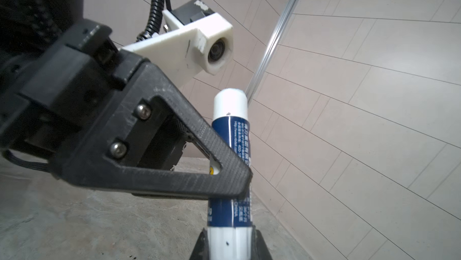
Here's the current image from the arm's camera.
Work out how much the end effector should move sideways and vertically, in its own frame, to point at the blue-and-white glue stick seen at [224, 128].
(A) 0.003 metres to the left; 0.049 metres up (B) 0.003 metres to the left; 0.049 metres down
(A) 0.003 metres to the left; 0.049 metres up
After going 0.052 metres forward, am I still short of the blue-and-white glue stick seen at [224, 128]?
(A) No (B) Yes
(A) No
